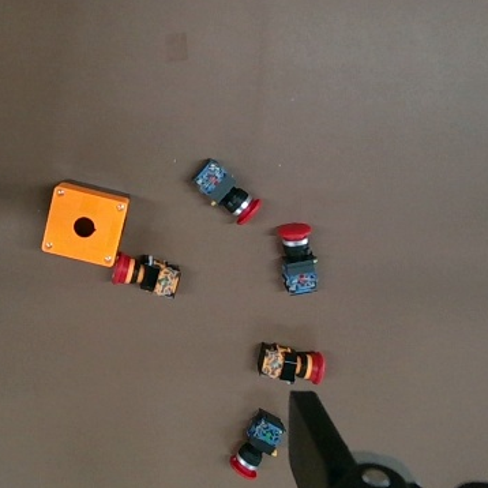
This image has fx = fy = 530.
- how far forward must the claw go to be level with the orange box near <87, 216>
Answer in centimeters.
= 39.1
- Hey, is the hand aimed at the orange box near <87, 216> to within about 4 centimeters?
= no
